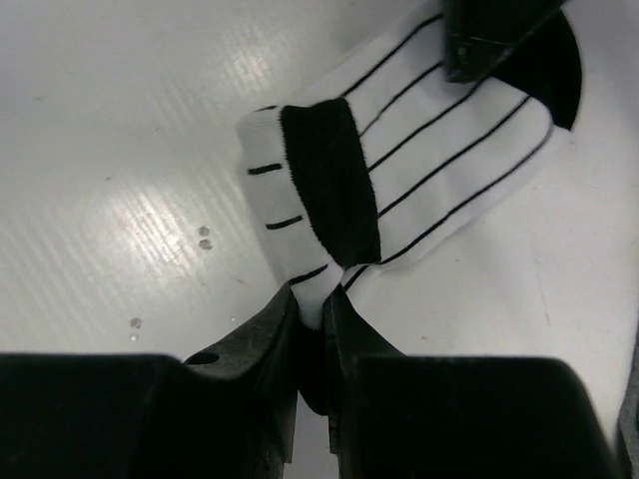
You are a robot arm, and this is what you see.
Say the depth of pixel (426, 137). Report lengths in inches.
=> 6.2 inches
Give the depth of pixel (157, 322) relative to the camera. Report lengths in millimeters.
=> 147 millimeters
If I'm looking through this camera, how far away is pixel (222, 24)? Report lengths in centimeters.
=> 15.2 centimeters
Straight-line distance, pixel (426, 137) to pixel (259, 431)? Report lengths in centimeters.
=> 13.1 centimeters
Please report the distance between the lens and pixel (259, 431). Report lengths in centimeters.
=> 6.0 centimeters
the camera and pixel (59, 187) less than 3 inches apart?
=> Nope
